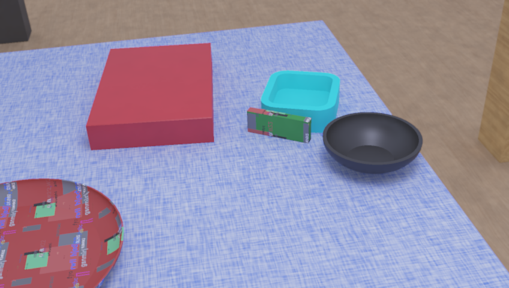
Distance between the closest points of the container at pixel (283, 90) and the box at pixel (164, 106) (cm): 5.1 centimetres
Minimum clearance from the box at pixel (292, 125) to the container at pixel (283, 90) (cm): 0.6 centimetres
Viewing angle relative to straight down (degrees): 57 deg
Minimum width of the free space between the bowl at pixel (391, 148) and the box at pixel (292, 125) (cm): 1.9 centimetres
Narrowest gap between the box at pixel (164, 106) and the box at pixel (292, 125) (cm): 3.5 centimetres
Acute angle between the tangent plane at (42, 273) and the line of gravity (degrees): 90 deg
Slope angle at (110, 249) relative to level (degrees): 25 deg
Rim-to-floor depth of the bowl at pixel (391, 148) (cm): 2.4 centimetres
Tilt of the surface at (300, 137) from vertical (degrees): 0 deg
